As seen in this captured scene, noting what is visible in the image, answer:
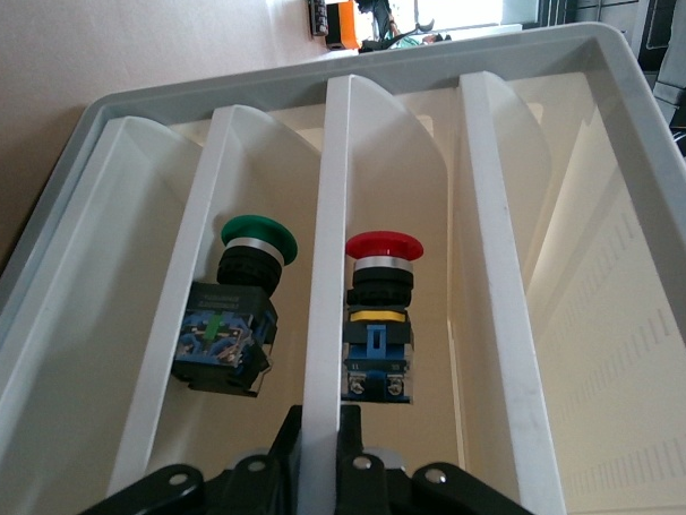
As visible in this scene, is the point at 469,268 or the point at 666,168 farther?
the point at 469,268

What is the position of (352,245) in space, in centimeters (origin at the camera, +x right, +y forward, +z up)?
(0.5, 20.8, 0.6)

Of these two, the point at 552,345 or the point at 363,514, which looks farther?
the point at 552,345

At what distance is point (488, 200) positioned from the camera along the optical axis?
0.18 meters

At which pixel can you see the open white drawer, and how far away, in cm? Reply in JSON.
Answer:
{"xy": [326, 89], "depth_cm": 23.9}

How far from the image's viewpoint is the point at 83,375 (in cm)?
20.8

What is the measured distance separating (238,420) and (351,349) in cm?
7.5

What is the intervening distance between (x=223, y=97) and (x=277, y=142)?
37 millimetres

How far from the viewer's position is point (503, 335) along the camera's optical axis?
0.15m

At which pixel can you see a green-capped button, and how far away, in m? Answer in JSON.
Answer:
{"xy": [240, 311], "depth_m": 0.184}

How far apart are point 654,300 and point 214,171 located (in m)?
0.21

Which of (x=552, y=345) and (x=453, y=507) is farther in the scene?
(x=552, y=345)

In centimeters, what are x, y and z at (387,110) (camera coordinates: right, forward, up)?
(2.4, 23.9, 8.0)

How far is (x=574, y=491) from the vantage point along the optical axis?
28.4 cm

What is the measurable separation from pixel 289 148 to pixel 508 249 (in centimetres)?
14.7

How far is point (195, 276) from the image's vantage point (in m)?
0.20

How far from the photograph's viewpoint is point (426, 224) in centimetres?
30.0

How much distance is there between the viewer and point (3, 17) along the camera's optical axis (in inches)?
8.37

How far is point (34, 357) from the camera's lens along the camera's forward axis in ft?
0.62

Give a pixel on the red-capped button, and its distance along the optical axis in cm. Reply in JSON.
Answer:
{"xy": [379, 311], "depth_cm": 19.3}
